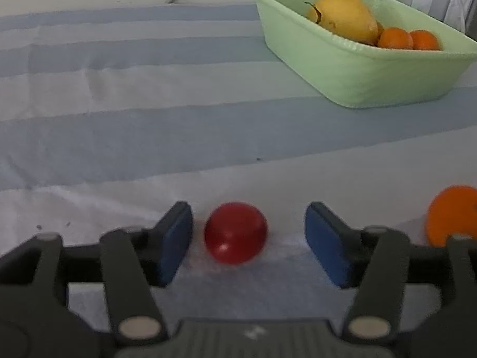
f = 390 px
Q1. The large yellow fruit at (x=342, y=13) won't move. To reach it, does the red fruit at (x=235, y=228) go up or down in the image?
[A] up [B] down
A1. A

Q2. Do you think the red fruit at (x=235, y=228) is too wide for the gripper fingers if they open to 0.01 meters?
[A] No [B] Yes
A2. B

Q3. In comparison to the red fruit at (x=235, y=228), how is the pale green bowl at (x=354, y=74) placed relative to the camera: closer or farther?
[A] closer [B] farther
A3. B

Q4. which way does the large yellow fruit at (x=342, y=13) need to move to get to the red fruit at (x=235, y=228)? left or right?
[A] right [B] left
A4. B

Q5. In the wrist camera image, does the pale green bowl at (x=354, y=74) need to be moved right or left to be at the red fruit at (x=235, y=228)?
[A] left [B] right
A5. A

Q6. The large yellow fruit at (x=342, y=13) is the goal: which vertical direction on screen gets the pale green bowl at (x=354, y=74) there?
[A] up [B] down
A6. A

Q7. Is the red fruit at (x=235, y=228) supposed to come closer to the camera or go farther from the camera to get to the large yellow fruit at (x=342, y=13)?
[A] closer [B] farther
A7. B

